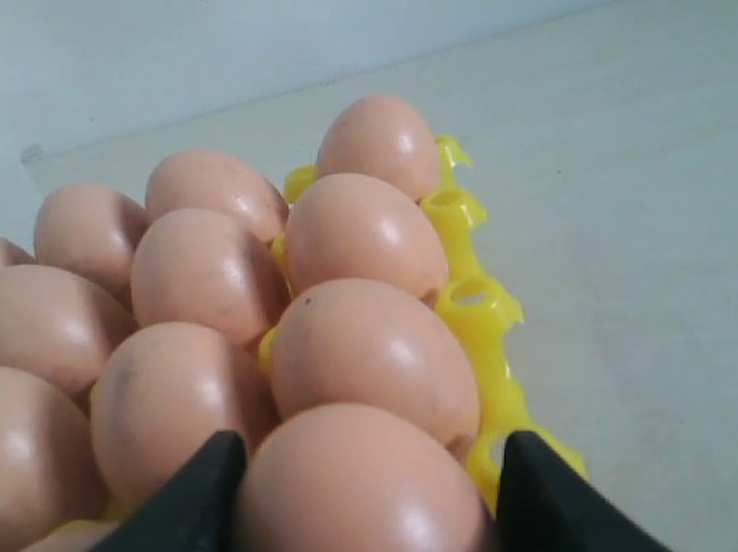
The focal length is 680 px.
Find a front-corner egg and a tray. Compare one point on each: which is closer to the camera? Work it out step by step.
Front-corner egg: pixel (370, 537), depth ~ 8.7 cm
Tray: pixel (472, 294), depth ~ 15.9 cm
Comparison: 8.7 < 15.9
Closer to the camera: front-corner egg
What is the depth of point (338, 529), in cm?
8.8
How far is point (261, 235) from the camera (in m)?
0.190
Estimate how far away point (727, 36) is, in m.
0.303
